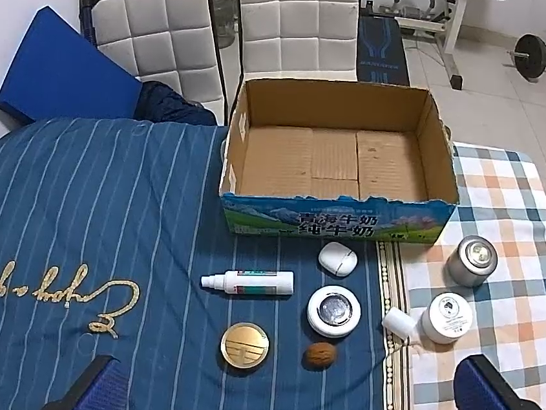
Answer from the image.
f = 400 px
Would the left-right distance between the white-lidded jar at column 446, row 317 and the gold disc start shrinking if the white-lidded jar at column 446, row 317 rolled toward the left of the picture?
Yes
Assuming x increases rightward, does the metal tin at column 472, row 258 have a larger x-coordinate than the image's centre pixel?
Yes
Splitting the photo down the middle, which half would be wrong to throw away if the white-lidded jar at column 446, row 317 is needed, left or right?
Right
